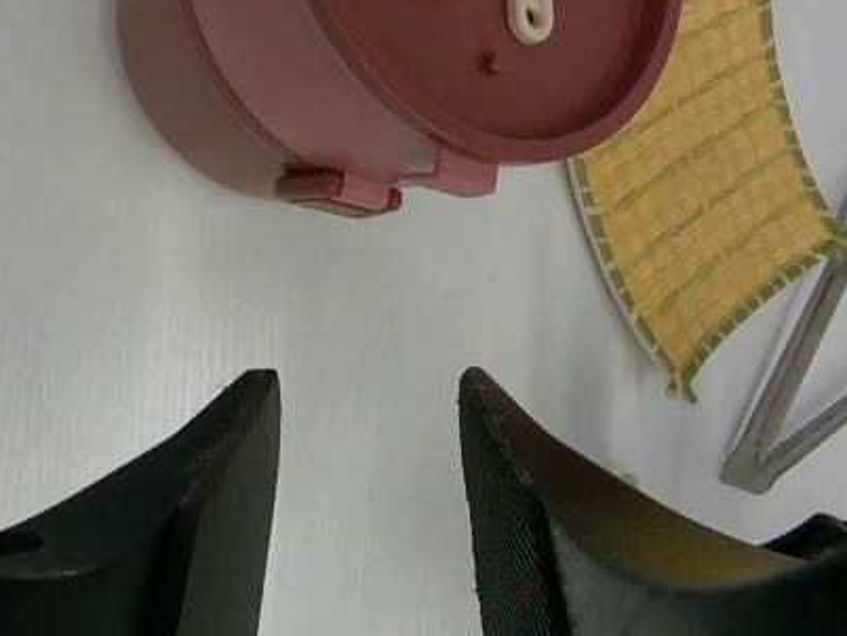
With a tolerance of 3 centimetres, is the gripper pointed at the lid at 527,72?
no
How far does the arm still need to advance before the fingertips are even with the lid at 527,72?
4.8 inches
